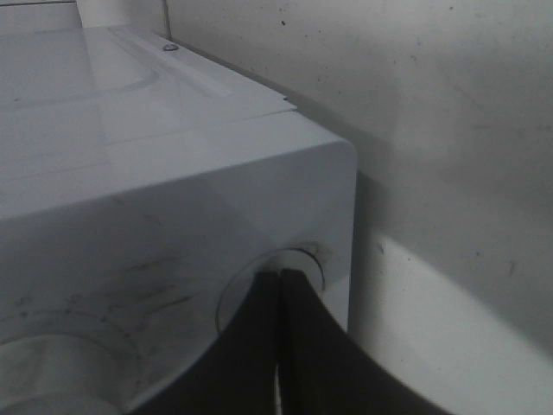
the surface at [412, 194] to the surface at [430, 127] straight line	2 cm
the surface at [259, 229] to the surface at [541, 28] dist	8 cm
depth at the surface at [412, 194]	13 cm
